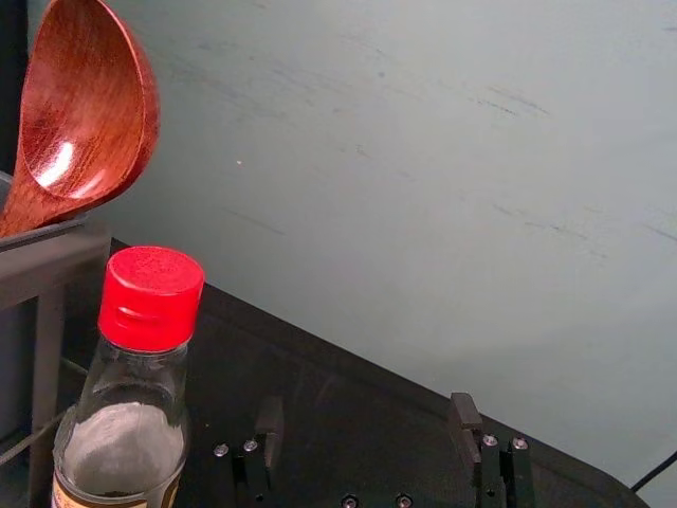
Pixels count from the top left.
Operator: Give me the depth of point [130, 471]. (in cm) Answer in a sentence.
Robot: From the lens, point [130, 471] is about 14.5 cm away.
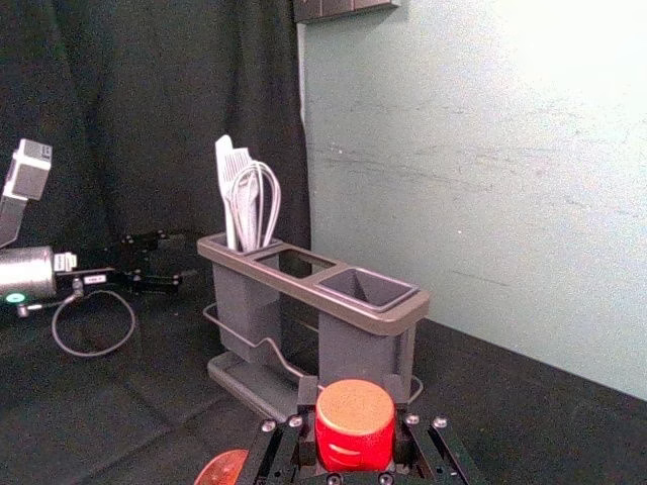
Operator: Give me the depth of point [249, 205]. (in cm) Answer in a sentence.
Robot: From the lens, point [249, 205] is about 39.1 cm away.
